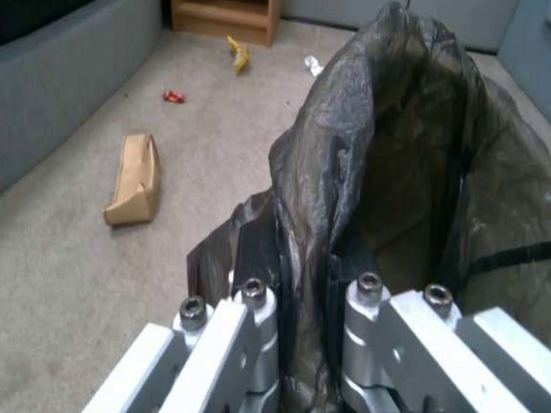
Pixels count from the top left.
Query: What's the range from the camera to the yellow wrapper seen at (239, 51)? Measure in cm.
Result: I'd say 99.2 centimeters.
Query: I want the one farther from the camera, the tan paper bag seen at (133, 180) or point (423, 224).
Result: The tan paper bag seen at (133, 180) sits farther back.
Query: Can you tell how far the dark brown bag seen at (409, 164) is from the camera? Measure in cm.
Result: 17.1 centimeters, roughly.
Query: The small red wrapper seen at (173, 97) vs point (172, 261), which is nearer the lens?
Result: Point (172, 261) is closer to the camera.
Query: Please tell me the depth of point (52, 214) as seen from the camera. Measure in cm.
Result: The camera is 55.3 centimeters from point (52, 214).
